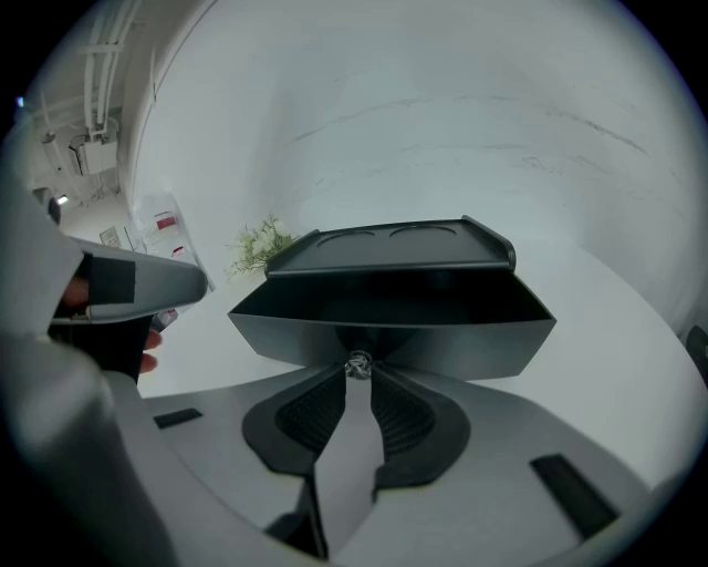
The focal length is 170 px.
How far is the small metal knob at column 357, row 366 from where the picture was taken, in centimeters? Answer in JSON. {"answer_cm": 10.4}
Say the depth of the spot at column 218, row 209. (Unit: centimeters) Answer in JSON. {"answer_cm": 56.3}
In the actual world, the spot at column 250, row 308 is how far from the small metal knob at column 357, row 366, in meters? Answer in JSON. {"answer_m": 0.116}
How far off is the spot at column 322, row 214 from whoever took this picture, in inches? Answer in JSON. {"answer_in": 16.8}
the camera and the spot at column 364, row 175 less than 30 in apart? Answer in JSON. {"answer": true}
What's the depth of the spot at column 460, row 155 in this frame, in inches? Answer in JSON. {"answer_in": 9.9}
